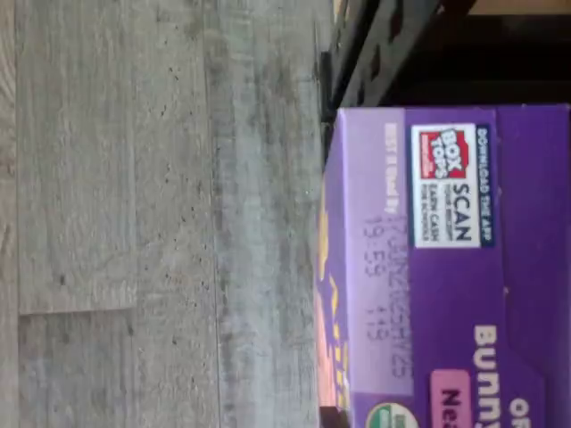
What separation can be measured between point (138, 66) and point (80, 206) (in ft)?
0.376

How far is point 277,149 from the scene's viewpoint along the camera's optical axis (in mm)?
412

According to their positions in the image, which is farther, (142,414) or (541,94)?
(142,414)

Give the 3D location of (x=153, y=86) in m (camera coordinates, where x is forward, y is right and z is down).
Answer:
(0.411, -0.107, -0.104)

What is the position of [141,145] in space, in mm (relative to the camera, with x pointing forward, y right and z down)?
(406, -114, -59)

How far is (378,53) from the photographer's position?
0.671ft

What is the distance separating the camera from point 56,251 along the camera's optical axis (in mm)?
396

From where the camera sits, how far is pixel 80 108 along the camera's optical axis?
407mm

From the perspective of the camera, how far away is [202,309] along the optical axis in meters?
0.397

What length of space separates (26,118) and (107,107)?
0.197 feet

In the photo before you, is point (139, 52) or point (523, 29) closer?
point (523, 29)

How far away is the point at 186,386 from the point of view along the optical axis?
391mm

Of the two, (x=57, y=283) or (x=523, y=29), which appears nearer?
(x=523, y=29)

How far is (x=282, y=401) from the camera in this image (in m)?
0.394

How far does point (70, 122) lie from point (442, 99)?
0.273 m

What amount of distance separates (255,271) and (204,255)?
0.131ft

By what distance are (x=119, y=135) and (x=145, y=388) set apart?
0.187 m

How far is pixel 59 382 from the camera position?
15.25 inches

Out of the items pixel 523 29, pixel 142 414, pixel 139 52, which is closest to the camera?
pixel 523 29

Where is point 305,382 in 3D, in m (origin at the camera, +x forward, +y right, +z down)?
(0.396, 0.009, 0.116)

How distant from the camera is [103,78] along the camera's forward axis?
0.409 meters

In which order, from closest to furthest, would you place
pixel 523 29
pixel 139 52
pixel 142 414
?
1. pixel 523 29
2. pixel 142 414
3. pixel 139 52

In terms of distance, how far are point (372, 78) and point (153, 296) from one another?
250mm
